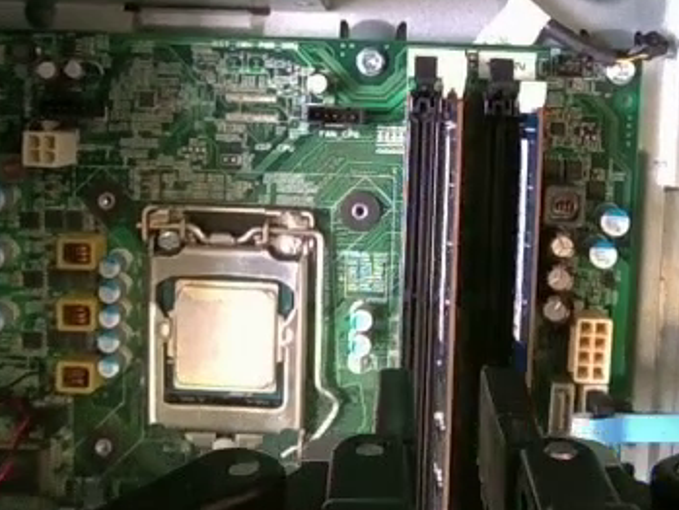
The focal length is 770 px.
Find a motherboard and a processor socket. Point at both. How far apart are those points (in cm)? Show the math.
Motherboard: pixel (90, 259), depth ≈ 22.2 cm
Processor socket: pixel (234, 271), depth ≈ 22.3 cm
Gap in the image plane ≈ 4.2 cm
Depth gap = 22.3 - 22.2 = 0.1 cm
Straight-line distance = √(gap in the image plane² + depth gap²) = √(4.2² + 0.1²) = 4.2 cm
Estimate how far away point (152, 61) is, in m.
0.225
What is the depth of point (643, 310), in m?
0.238
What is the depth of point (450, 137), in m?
0.210
